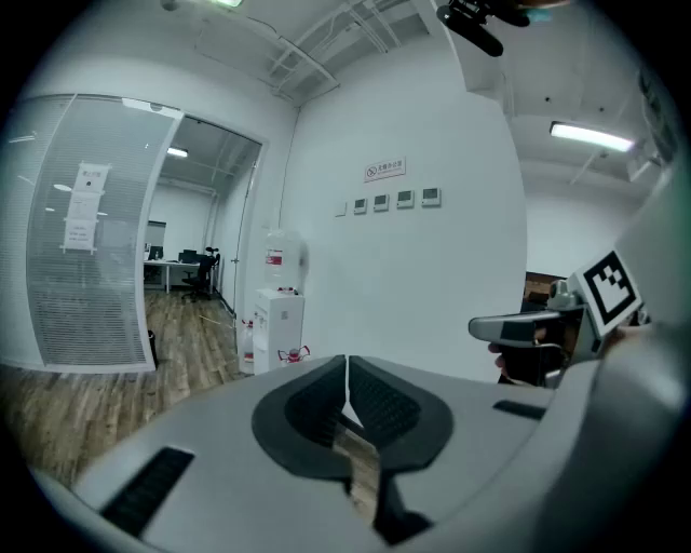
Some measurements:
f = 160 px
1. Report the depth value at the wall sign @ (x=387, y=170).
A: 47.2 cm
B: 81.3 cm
B
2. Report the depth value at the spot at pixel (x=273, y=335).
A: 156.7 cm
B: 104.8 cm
B
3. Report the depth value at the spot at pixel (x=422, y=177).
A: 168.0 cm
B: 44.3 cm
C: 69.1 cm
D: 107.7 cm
C
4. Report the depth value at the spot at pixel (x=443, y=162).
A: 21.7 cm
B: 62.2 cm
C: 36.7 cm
B
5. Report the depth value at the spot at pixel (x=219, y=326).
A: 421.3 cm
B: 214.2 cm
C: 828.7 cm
B
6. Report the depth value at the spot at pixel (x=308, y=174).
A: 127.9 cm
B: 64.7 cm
A
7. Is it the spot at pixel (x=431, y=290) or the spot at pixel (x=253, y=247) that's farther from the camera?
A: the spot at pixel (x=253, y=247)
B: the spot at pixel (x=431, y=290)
A
